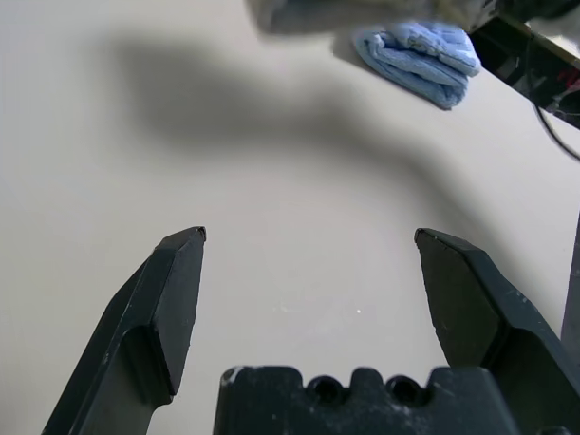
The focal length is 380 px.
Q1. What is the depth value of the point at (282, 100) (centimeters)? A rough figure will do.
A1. 34 centimeters from the camera.

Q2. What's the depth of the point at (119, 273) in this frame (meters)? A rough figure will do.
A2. Somewhere near 0.20 meters.

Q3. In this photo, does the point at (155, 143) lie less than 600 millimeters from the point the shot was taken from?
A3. yes

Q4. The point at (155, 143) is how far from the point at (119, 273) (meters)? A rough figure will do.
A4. Just about 0.10 meters.

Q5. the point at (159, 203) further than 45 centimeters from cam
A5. no

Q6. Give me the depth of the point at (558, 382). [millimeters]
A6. 68 millimeters, roughly.

